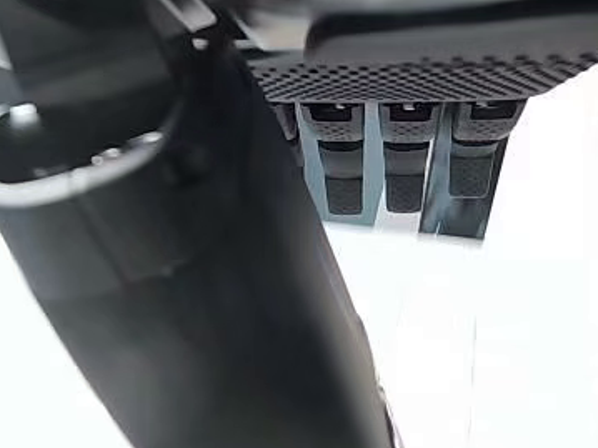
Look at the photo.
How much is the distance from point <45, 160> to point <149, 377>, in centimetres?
My estimate is 2.7cm.
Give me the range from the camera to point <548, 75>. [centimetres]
6.4cm.
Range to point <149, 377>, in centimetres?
It's roughly 6.4cm from the lens.
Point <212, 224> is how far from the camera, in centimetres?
Around 5.7cm.
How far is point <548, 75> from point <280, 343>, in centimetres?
Just about 5.0cm.
